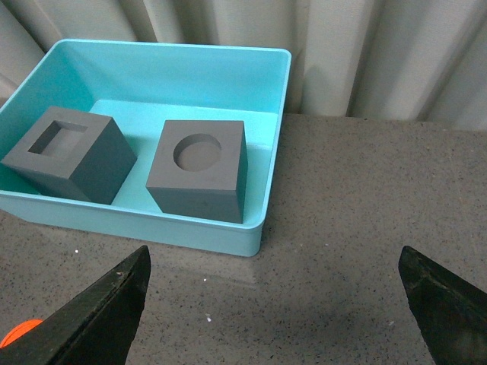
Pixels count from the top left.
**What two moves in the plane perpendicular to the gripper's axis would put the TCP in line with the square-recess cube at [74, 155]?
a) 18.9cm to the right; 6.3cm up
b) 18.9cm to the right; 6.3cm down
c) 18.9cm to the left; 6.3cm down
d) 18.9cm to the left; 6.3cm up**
c

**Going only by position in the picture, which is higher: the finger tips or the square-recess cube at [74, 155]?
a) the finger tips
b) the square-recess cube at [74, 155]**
b

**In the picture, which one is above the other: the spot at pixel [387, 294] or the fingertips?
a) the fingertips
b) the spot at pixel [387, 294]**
a

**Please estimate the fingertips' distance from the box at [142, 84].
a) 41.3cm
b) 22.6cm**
a

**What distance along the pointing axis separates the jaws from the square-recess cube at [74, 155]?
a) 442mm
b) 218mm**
b

